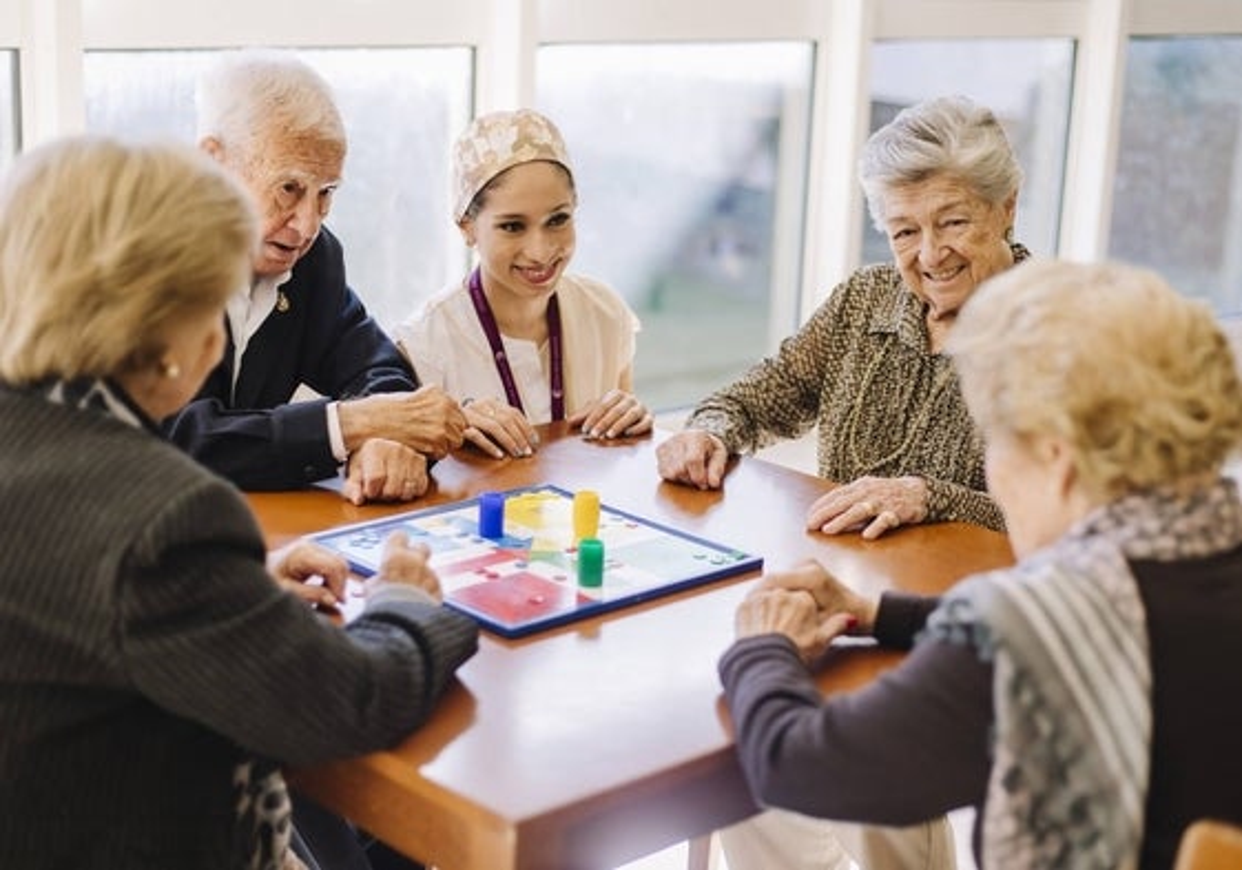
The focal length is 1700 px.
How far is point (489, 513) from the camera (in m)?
2.213
